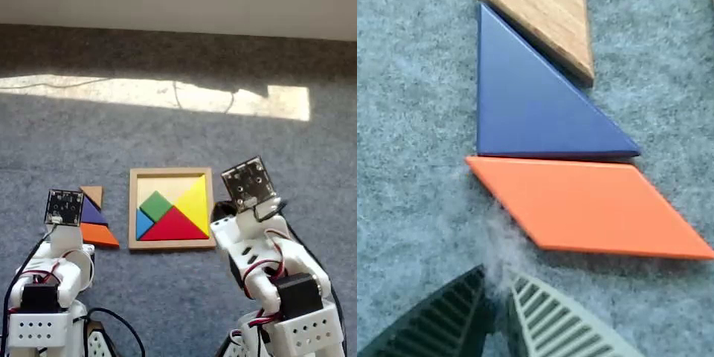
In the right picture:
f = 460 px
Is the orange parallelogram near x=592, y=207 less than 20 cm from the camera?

yep

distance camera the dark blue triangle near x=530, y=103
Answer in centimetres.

13 cm

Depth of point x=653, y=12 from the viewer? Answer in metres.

0.14 m

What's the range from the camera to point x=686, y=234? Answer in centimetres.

12 cm

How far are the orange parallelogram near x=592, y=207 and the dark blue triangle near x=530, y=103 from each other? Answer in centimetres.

3 cm

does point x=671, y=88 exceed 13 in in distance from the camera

nope

